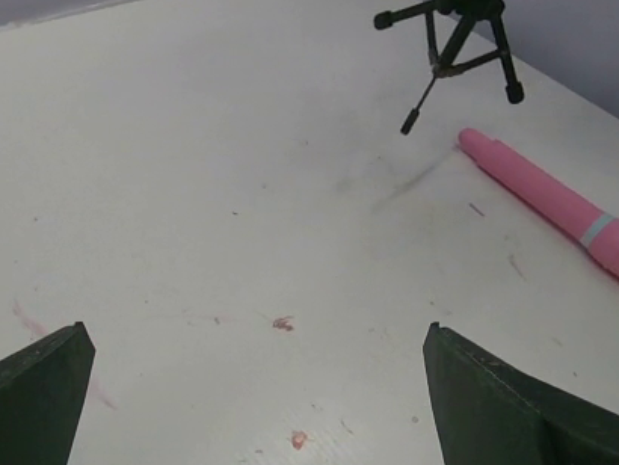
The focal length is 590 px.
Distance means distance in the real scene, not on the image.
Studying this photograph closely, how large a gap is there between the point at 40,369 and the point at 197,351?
307 mm

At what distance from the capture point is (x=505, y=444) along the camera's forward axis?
0.098m

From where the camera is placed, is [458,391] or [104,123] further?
[104,123]

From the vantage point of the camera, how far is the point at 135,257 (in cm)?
46.2

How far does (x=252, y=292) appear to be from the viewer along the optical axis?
461 millimetres

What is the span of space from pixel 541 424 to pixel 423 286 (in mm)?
421

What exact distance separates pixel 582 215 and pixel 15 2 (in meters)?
0.638

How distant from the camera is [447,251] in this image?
53.8 cm

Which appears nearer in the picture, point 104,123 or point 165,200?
point 165,200

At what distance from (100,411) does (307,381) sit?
0.464ft

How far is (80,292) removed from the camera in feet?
1.406

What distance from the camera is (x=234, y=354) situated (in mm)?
419

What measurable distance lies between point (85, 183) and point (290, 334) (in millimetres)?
226

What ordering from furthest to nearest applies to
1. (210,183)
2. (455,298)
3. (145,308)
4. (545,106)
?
1. (545,106)
2. (210,183)
3. (455,298)
4. (145,308)

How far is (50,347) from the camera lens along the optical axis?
123 mm

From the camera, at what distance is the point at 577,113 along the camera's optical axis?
75.8 centimetres

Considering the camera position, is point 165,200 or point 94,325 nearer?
point 94,325

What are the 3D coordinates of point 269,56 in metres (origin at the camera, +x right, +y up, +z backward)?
(-0.048, 0.207, -0.709)

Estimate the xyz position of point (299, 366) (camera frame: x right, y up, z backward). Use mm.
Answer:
(-7, -97, -423)

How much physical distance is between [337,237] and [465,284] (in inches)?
4.62

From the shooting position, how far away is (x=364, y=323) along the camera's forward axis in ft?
1.515

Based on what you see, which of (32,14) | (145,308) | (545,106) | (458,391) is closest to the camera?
(458,391)

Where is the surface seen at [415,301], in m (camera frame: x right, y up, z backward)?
(0.087, -0.057, -0.489)
